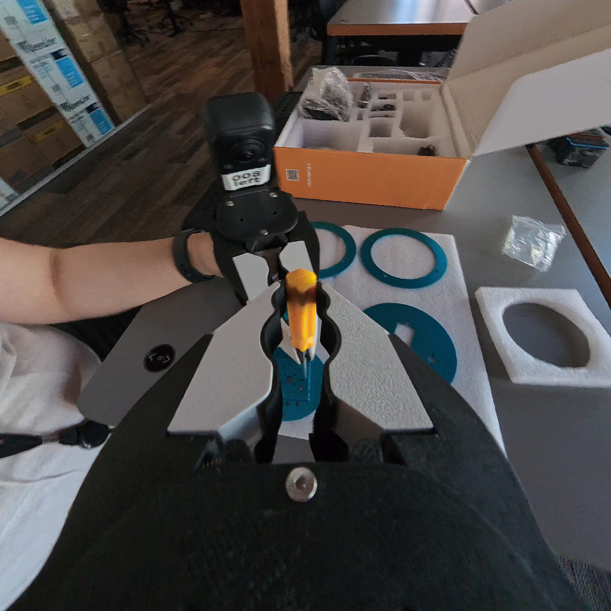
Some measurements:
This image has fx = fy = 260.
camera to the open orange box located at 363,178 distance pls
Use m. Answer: It's roughly 0.412 m from the lens.
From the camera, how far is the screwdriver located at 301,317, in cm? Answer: Close to 14.8 cm.
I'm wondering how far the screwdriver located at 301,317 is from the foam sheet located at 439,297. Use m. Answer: Estimated: 0.251 m.
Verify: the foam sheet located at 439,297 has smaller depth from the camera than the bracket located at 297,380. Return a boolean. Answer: False
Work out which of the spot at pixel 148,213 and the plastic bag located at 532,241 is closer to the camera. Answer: Looks like the plastic bag located at 532,241.
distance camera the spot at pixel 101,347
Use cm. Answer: It's about 41.7 cm away.
